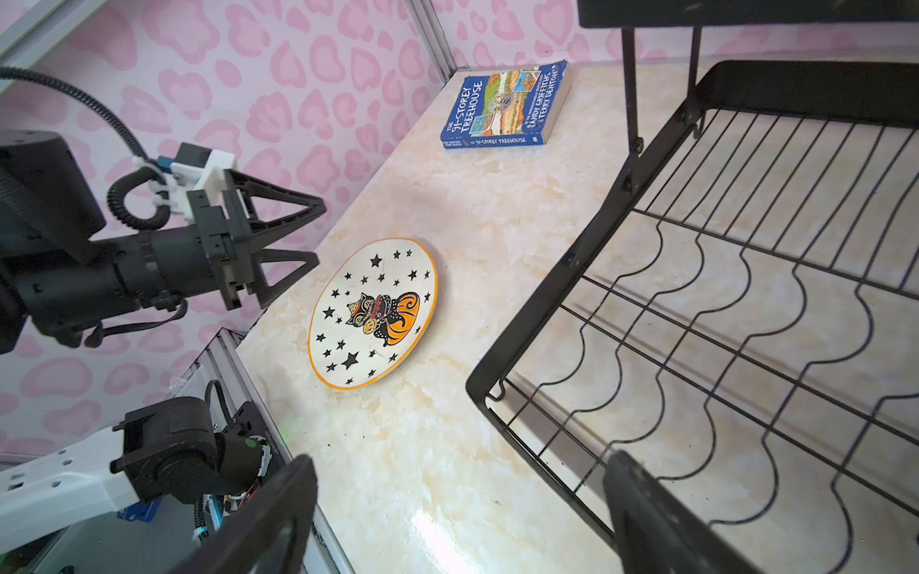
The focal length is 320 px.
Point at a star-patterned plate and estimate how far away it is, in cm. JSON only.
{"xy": [378, 300], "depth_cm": 48.0}
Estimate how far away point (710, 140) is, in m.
0.364
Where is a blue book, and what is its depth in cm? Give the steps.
Location: (509, 104)
Edge pixels: (448, 120), (563, 100)
Apparent size = √((563 - 448)² + (120 - 100)²) = 117 px
True size ≈ 20.1 cm
Distance from the camera = focal length · true size / apparent size = 320 · 20.1 / 117 = 55.0 cm
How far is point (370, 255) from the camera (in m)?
0.523
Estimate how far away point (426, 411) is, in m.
0.366
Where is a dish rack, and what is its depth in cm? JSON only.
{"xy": [710, 343], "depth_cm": 27.6}
